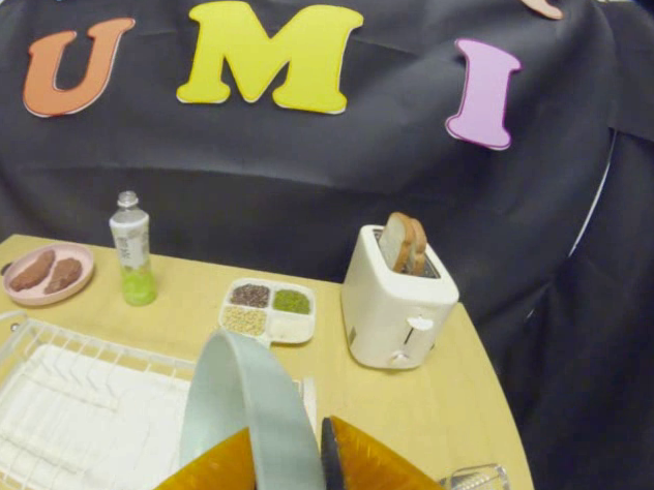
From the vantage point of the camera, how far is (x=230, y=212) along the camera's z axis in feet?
2.25

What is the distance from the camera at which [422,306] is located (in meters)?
0.42

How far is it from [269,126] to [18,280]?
62.1 cm

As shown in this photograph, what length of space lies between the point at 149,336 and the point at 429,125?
673 millimetres

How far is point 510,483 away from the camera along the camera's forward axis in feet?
0.88

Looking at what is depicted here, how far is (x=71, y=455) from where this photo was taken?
0.649 ft

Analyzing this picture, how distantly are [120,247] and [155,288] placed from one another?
0.396 feet

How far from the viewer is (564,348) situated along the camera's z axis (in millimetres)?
661

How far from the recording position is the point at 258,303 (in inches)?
21.87

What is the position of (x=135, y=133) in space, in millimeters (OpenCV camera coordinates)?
(-391, -288, 582)

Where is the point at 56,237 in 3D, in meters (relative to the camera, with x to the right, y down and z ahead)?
(-0.702, -0.058, 0.663)

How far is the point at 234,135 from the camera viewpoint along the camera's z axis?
61.3 cm

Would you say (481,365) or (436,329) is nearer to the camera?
(436,329)

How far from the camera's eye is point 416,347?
44.6 cm

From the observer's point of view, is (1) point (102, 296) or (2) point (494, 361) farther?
(2) point (494, 361)

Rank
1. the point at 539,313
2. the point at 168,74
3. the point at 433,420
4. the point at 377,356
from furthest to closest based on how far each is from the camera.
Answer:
the point at 539,313 > the point at 168,74 > the point at 377,356 > the point at 433,420

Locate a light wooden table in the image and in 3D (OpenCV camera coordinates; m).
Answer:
(416,408), at (0.130, 0.254, 0.398)

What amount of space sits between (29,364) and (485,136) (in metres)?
0.94
